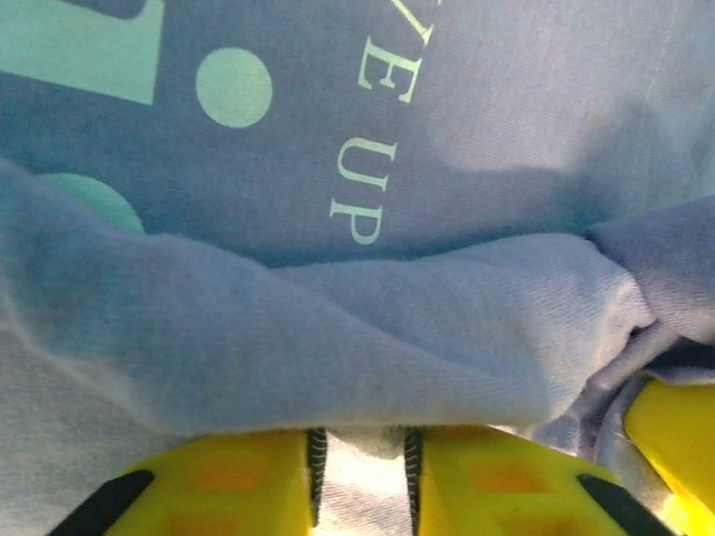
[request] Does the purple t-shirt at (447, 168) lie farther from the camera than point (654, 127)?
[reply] no
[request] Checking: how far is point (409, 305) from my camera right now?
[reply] 6.6 cm
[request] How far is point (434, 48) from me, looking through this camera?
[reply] 7.3 cm
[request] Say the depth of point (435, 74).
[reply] 7.5 cm
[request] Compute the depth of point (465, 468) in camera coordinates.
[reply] 6.5 cm
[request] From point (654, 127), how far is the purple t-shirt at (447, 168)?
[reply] 6.9 cm
